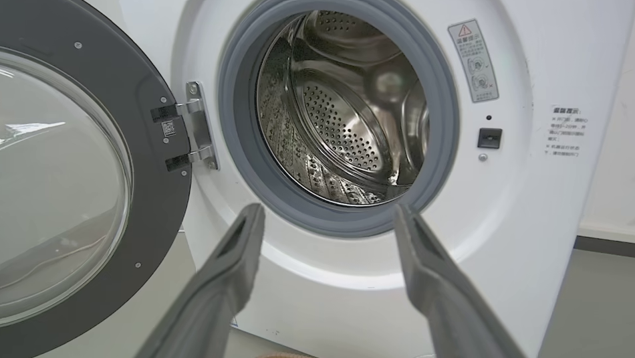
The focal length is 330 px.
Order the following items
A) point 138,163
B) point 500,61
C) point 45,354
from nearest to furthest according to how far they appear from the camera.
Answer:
point 500,61, point 138,163, point 45,354

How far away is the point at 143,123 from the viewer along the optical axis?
1.487 ft

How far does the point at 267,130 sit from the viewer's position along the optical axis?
0.576 metres

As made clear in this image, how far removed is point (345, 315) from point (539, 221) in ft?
1.069

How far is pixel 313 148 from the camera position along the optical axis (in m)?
0.887

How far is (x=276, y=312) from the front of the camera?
619mm

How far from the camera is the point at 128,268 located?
18.68 inches

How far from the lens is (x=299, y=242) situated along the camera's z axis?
542mm

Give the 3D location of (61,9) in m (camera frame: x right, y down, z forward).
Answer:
(-0.284, -0.188, 0.369)

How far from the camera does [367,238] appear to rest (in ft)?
1.581

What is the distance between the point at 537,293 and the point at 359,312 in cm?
25.6

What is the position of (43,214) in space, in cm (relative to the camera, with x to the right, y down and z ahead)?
(-32.5, 4.2, 38.7)

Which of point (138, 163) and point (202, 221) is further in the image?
point (202, 221)

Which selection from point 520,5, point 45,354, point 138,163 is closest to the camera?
point 520,5

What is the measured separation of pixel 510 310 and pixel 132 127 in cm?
54.6

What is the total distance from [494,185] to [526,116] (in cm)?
8.3

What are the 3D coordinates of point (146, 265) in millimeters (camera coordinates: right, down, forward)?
(-258, 130, 493)

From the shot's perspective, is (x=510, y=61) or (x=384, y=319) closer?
(x=510, y=61)

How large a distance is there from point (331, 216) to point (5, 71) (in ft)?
1.377

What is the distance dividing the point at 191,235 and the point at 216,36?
35.9 centimetres

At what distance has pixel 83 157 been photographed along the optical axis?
40.6cm

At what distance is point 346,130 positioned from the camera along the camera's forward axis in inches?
33.12
